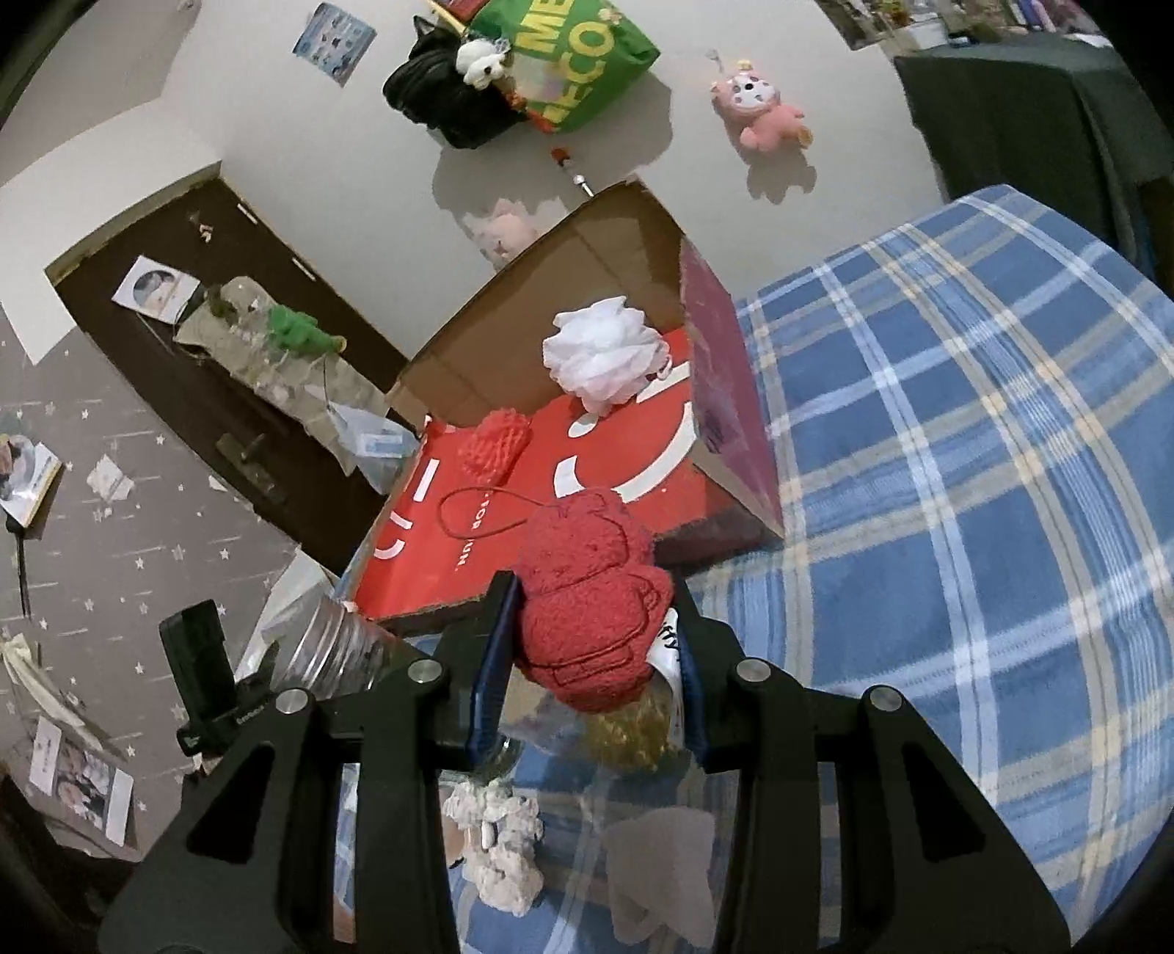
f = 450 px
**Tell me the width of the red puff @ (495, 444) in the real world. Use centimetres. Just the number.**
4.7

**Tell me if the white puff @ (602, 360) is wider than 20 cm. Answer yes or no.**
No

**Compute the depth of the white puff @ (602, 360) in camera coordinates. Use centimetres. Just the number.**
34.8

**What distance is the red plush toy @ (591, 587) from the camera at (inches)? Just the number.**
4.0

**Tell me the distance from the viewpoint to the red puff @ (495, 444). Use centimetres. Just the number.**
41.7

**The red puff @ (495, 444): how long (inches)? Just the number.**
3.0

